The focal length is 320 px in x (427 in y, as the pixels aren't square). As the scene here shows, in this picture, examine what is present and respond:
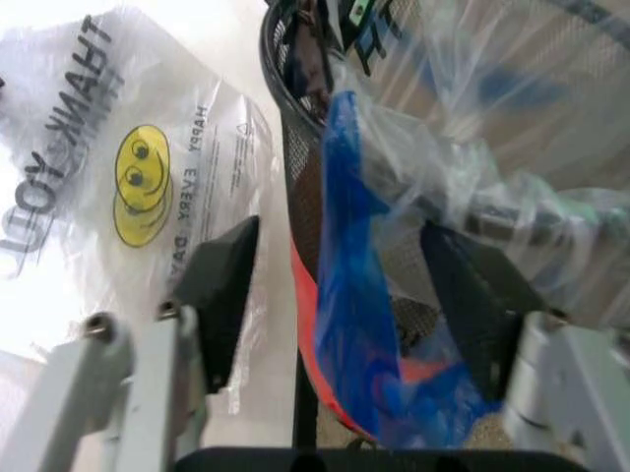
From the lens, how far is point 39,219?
305 millimetres

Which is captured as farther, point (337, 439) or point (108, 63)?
point (337, 439)

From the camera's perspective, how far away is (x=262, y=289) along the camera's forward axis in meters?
0.420

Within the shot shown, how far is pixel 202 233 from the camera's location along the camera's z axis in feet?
1.345

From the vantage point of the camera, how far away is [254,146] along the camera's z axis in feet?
1.592

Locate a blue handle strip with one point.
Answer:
(354,296)

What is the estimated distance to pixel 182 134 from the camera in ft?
1.442

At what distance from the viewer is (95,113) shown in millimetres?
379

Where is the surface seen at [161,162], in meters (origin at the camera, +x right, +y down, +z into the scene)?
(-0.198, -0.075, 0.413)

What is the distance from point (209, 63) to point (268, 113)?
13.1 centimetres

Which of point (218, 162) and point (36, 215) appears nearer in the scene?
point (36, 215)

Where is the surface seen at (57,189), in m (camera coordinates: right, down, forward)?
(-0.261, -0.038, 0.321)

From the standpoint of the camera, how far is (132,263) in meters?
0.346

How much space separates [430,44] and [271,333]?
0.393m

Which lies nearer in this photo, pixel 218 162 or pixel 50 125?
pixel 50 125

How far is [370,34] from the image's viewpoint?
10.96 inches

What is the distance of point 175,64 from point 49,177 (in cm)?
20.4

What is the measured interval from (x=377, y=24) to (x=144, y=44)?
323 millimetres
